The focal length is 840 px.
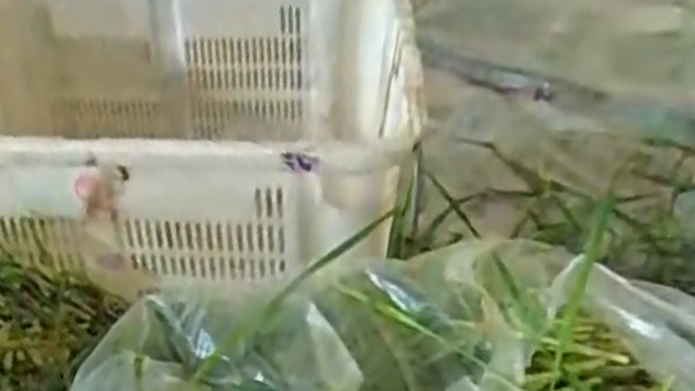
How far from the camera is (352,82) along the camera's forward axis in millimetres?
1173

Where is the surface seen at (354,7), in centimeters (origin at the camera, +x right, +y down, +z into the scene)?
(0.9, -24.4, 109.1)

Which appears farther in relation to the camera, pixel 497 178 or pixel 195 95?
pixel 497 178

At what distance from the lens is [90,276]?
0.91 metres

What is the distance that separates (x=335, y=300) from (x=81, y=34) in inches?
23.85

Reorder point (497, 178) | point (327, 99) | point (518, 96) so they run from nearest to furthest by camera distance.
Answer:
point (327, 99) < point (497, 178) < point (518, 96)

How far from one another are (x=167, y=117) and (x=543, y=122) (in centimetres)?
70.3

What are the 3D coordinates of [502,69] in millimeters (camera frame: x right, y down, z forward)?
(307, -251, 1708)

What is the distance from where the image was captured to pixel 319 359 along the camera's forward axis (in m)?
0.69

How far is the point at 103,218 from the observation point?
0.86m

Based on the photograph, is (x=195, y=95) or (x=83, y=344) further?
(x=195, y=95)

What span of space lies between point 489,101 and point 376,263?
2.833 feet

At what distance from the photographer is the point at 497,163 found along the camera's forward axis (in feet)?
4.64

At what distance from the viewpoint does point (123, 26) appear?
1143 mm

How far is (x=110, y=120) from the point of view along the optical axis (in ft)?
4.15

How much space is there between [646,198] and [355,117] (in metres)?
0.53

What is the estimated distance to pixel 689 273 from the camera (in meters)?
1.29

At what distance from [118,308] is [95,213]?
119 millimetres

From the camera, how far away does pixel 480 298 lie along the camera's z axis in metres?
0.73

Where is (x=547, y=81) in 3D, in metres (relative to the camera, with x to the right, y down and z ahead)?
(0.391, -0.224, 1.687)

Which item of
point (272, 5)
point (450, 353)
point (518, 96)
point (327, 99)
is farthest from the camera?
point (518, 96)

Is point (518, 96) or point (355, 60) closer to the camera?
point (355, 60)

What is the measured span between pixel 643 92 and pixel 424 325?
4.178 feet
